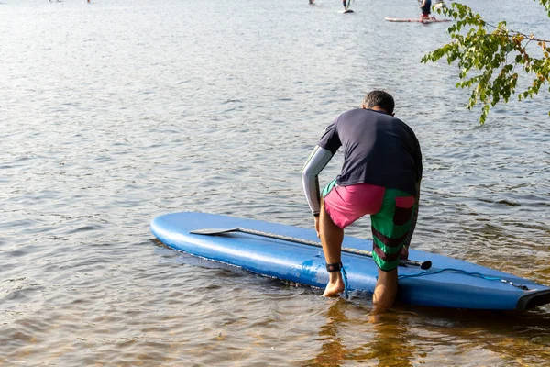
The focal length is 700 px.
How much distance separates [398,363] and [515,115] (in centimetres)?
1209

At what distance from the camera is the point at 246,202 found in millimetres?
9930

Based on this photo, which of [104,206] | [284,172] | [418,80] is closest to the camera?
[104,206]

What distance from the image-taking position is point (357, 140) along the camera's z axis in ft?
17.1

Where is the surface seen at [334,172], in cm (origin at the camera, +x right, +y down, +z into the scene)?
(97, -17, 1153)

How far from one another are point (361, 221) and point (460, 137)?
228 inches

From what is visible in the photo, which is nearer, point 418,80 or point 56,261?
point 56,261

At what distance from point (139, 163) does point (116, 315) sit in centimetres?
620

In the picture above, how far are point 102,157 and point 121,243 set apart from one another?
4731mm

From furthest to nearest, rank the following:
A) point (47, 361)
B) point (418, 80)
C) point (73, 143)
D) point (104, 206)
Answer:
point (418, 80), point (73, 143), point (104, 206), point (47, 361)

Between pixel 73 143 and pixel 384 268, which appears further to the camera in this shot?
pixel 73 143

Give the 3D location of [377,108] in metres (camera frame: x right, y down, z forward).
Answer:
(0.79, -0.58, 5.42)

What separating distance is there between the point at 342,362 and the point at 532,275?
263cm

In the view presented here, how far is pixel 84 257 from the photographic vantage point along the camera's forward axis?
25.5 feet

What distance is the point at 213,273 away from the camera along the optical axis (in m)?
7.11

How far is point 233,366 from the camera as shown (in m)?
5.12

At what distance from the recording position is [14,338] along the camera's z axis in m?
5.74

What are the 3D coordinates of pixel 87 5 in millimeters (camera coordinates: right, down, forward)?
(-19421, -18472, 72562)

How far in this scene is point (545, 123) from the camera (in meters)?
14.8

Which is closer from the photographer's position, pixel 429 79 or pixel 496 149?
pixel 496 149

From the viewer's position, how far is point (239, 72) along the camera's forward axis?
24.6m

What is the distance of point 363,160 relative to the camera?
5.19 meters

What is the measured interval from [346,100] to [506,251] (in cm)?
1144
